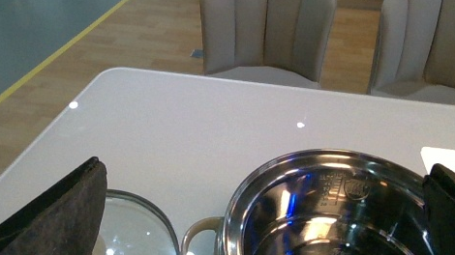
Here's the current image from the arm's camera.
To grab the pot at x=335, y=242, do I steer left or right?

right

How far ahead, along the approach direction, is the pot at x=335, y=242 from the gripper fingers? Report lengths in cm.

21.1 centimeters

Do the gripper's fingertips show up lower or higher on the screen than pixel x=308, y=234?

higher

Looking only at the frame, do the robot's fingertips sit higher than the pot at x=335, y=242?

yes

